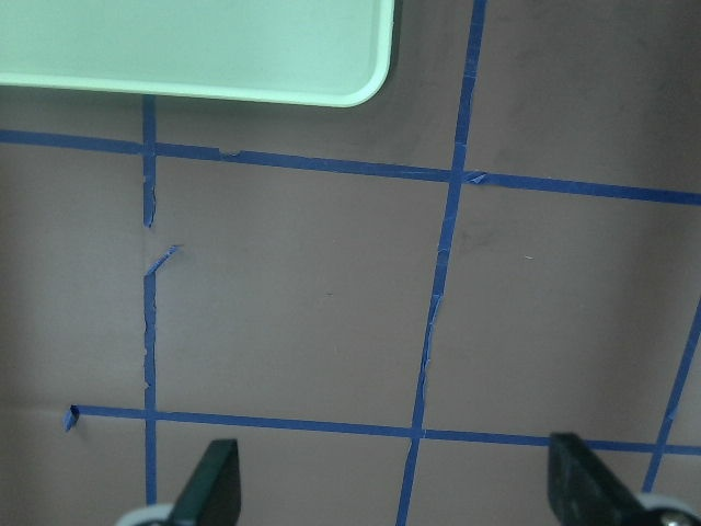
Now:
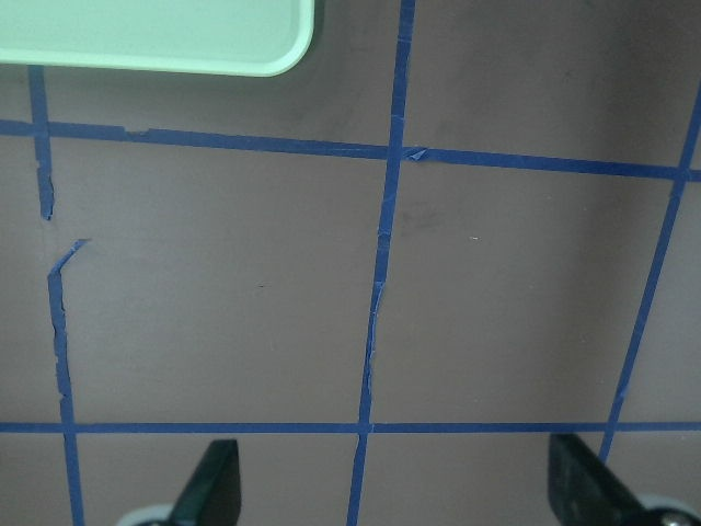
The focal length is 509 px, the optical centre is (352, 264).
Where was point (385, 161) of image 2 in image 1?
[447, 184]
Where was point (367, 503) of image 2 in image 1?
[416, 507]
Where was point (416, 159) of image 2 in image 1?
[477, 182]
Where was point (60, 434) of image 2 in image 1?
[142, 420]
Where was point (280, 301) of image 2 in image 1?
[345, 309]
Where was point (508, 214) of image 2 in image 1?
[562, 236]
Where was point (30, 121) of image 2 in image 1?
[141, 141]
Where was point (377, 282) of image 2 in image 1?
[435, 295]
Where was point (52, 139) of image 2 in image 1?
[157, 158]
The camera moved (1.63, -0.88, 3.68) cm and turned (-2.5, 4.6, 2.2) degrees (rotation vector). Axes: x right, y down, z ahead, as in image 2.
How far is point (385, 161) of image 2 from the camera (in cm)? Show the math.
Match in image 1: (447, 184)
Lens distortion: small
Corrected for the turn = (447, 184) rotated by (2.5, -4.6, -2.2) degrees = (402, 159)
Disparity in x = 402 - 385 = 17 px
Pixels from centre = 402 - 352 = 50 px
Depth = (focal length * move right - pixels from centre * move ahead) / disparity = (509 * 1.63 - 50 * 3.68) / 17 = (829.67 - 184) / 17 = 645.67 / 17 = 38.0 cm
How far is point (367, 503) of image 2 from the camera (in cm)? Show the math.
Match in image 1: (416, 507)
Lens distortion: small
Corrected for the turn = (416, 507) rotated by (2.5, -4.6, -2.2) degrees = (383, 477)
Disparity in y = 477 - 503 = -26 px
Pixels from centre = 477 - 264 = 213 px
Depth = (focal length * move down - pixels from centre * move ahead) / disparity = (509 * (-0.88) - 213 * 3.68) / (-26) = (-447.92 - 783.84) / (-26) = -1231.76 / (-26) = 47.4 cm
